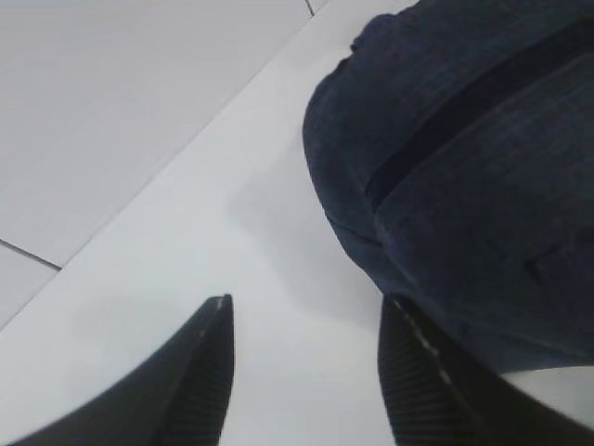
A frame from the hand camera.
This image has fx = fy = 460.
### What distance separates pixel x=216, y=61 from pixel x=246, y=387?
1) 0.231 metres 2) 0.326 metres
2)

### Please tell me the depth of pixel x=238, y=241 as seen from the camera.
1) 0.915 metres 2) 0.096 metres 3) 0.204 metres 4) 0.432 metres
4)

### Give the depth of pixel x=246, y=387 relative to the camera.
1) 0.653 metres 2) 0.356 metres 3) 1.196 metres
2)

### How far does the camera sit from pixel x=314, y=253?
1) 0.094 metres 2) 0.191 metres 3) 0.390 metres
3)

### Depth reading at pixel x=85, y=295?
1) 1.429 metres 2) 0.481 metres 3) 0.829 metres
2)

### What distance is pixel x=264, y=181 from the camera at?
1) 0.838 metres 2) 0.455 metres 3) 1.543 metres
2)

